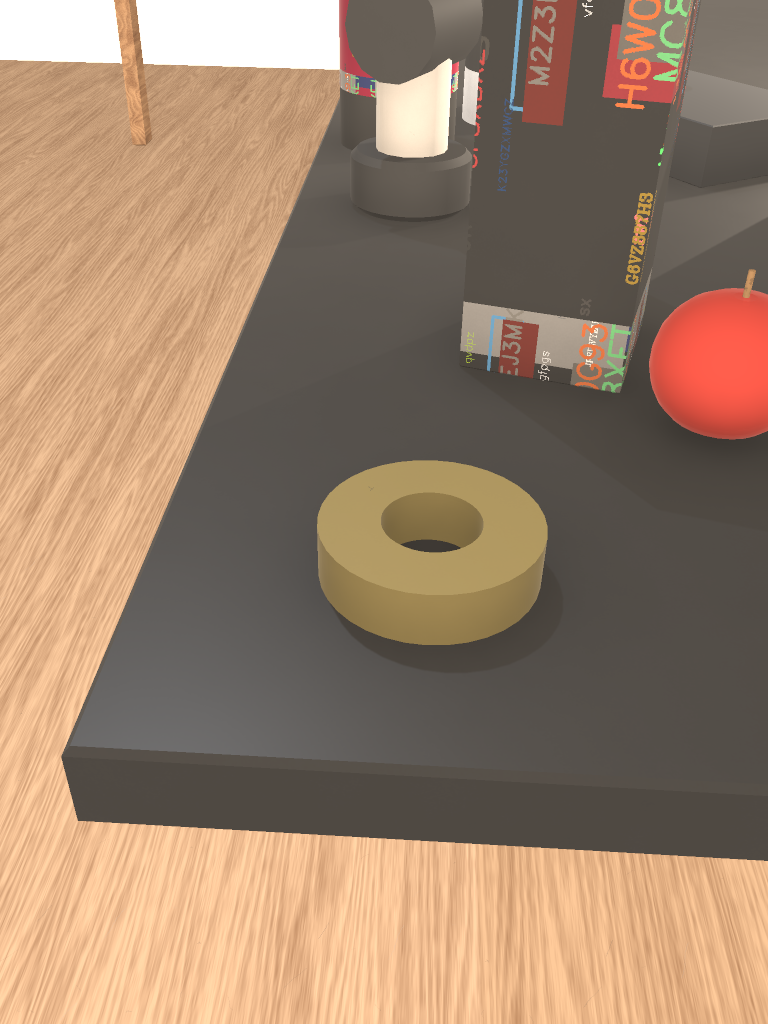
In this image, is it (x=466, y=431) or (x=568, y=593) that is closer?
(x=568, y=593)

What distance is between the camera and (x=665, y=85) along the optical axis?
34.1 cm

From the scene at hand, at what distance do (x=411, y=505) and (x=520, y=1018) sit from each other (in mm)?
800

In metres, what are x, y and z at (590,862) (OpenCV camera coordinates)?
(0.231, 0.391, 1.076)

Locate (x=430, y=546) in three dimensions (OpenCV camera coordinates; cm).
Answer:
(1.5, 1.1, 32.0)

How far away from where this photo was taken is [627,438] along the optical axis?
1.248ft

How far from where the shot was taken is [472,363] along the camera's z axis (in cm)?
42.6

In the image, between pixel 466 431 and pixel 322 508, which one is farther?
pixel 466 431

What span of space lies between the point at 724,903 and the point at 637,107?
93.4cm

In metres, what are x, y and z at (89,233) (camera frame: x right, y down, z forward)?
(-0.832, -0.787, 2.725)

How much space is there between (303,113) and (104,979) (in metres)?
3.641

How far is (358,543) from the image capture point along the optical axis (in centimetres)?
28.9

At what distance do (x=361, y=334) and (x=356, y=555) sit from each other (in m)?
0.196

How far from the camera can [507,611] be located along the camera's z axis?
283 mm

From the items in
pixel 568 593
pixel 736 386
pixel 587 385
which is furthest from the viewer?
pixel 587 385

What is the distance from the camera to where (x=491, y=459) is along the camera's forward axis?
0.366 metres

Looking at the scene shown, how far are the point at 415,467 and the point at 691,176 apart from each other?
44.5cm

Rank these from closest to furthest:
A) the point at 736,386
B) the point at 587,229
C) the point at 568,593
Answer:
the point at 568,593
the point at 736,386
the point at 587,229

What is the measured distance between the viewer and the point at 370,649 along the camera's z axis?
0.279m

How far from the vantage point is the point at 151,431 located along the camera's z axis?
6.012 ft

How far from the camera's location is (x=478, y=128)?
14.58 inches

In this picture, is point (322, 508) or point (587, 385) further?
point (587, 385)

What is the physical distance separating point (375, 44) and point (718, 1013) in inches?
35.94
